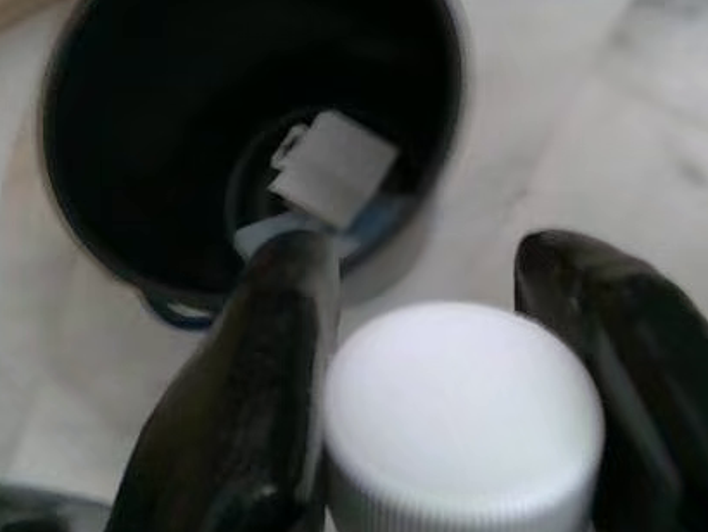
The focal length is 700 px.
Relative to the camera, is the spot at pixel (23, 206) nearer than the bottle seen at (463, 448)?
no
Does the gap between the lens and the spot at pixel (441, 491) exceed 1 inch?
yes
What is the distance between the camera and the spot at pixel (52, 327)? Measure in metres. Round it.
0.78
